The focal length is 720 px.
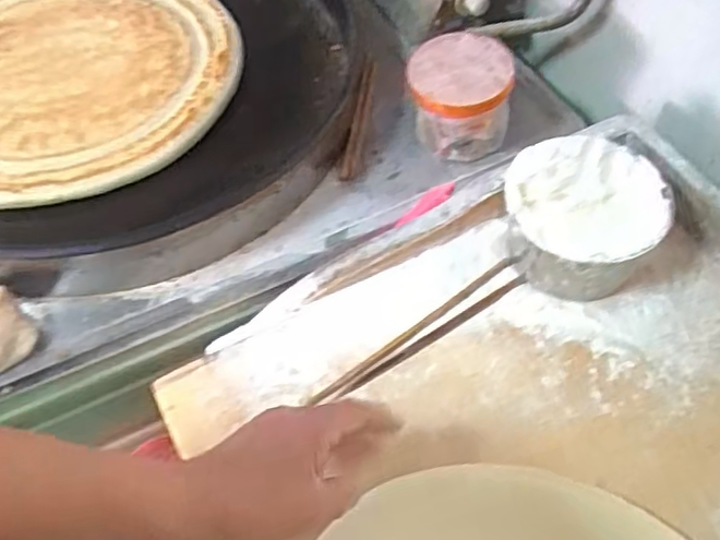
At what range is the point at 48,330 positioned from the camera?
2.040ft

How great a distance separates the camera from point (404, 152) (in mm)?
724

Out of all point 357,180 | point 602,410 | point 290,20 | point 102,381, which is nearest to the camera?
point 602,410

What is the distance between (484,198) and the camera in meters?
0.636

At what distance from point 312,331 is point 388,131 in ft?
0.820

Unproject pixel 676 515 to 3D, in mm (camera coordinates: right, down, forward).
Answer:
(232, 180, 526)

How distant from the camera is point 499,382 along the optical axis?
582 mm

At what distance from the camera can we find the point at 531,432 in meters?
0.561

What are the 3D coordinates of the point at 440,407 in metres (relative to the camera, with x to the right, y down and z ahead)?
(0.063, 0.109, 0.568)

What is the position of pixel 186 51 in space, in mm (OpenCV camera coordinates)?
(-184, -231, 759)

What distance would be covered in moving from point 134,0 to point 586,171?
54.1 cm

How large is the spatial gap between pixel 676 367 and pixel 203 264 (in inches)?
16.40

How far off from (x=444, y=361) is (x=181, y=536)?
27.6 centimetres

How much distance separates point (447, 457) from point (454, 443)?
0.012 metres

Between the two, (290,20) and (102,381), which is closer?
(102,381)

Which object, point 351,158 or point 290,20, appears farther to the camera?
point 290,20

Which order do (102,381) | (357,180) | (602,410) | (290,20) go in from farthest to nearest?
(290,20) > (357,180) > (102,381) > (602,410)

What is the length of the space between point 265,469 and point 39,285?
350mm

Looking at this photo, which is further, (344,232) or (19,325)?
(344,232)

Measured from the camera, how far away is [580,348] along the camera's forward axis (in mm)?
597

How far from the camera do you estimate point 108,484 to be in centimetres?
36.1

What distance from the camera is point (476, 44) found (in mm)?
668

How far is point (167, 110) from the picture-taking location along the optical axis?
28.13 inches
